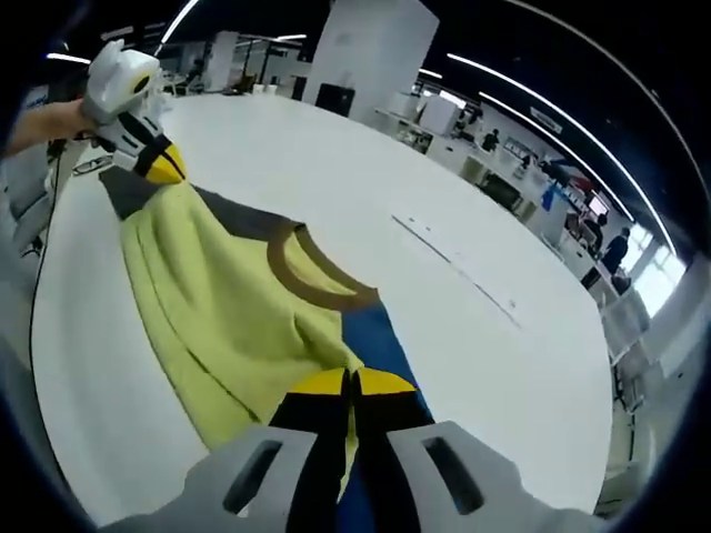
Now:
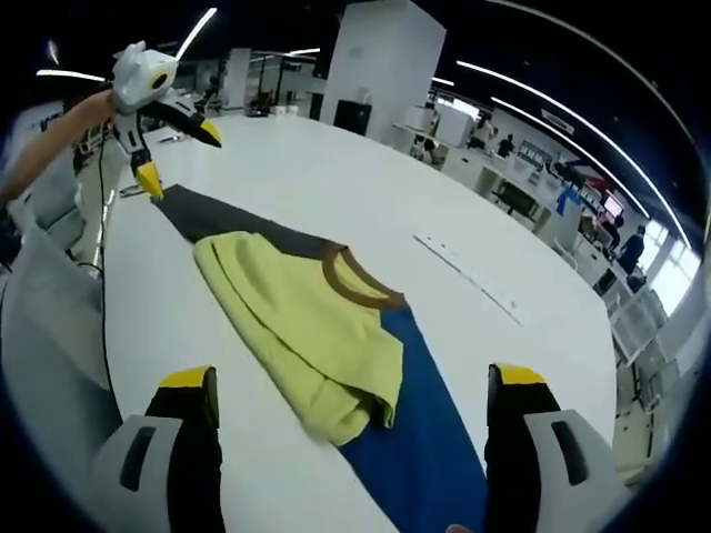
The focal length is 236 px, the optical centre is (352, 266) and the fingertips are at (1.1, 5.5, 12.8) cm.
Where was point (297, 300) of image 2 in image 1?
[226, 295]
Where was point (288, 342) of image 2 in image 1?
[202, 359]
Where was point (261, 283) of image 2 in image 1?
[181, 272]
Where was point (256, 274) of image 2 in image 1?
[176, 259]
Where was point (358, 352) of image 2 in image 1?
[299, 376]
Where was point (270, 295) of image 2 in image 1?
[188, 289]
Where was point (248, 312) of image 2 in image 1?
[159, 310]
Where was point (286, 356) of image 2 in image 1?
[198, 379]
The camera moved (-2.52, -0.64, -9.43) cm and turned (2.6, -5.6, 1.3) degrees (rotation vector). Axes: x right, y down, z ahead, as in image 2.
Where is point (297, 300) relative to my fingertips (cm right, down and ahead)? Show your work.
Match in image 1: (226, 295)
Lens distortion: too large to triangulate
Depth ≈ 29.4 cm
Right of the camera ≈ -7.1 cm
Down from the camera ≈ 4.4 cm
Offset = (right, down, depth) − fingertips = (-7.1, 4.4, 29.4) − (1.1, 5.5, 12.8) = (-8.2, -1.1, 16.6) cm
Is that point where the fingertips would close? no
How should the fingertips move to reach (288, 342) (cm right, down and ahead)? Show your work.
Match in image 1: (202, 359)
Lens distortion: too large to triangulate
Depth ≈ 24.4 cm
Right of the camera ≈ -7.1 cm
Down from the camera ≈ 8.4 cm
Offset = (right, down, depth) − fingertips = (-7.1, 8.4, 24.4) − (1.1, 5.5, 12.8) = (-8.2, 2.9, 11.6) cm
Is that point where the fingertips would close? no
